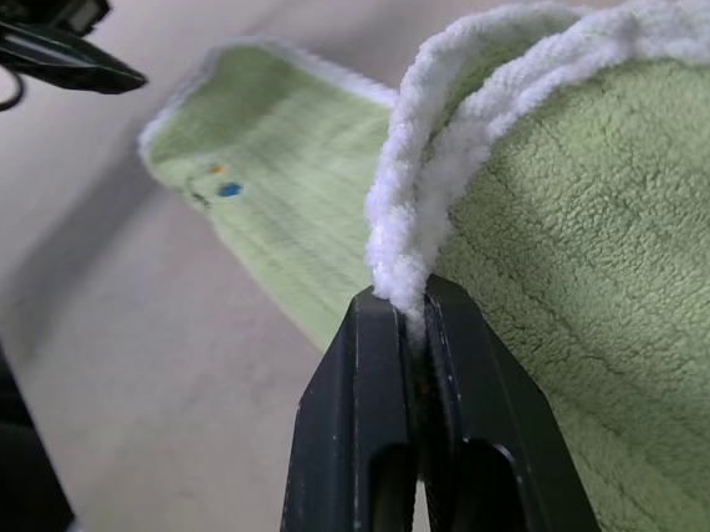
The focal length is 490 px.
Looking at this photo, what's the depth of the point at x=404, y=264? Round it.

8 centimeters

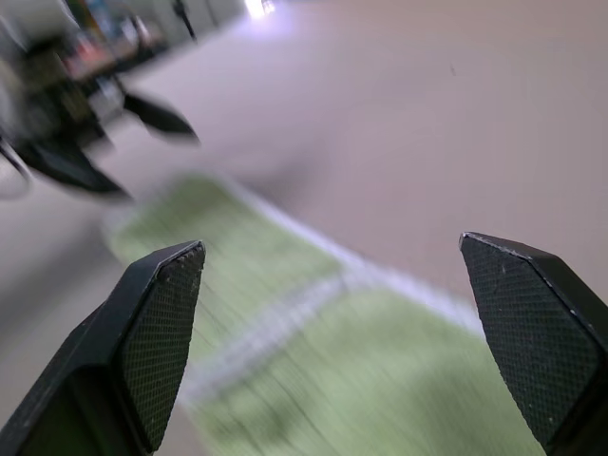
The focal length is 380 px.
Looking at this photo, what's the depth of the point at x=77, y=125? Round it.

28 centimeters

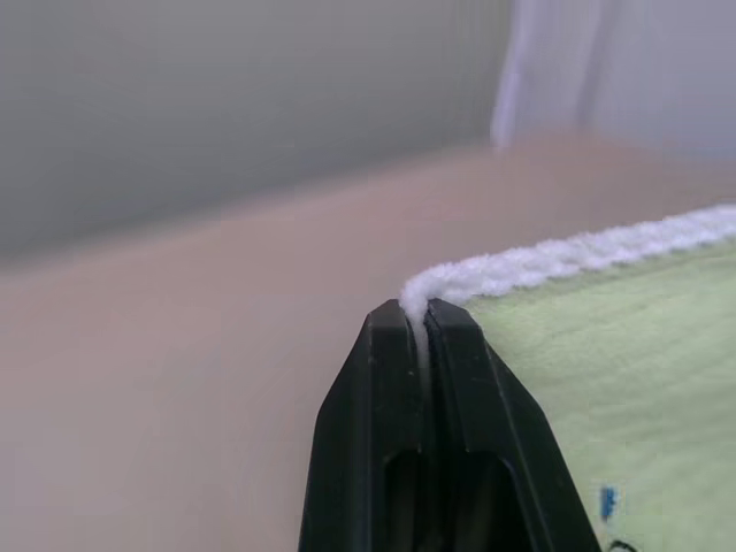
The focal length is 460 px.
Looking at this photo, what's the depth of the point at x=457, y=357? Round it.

7 centimeters

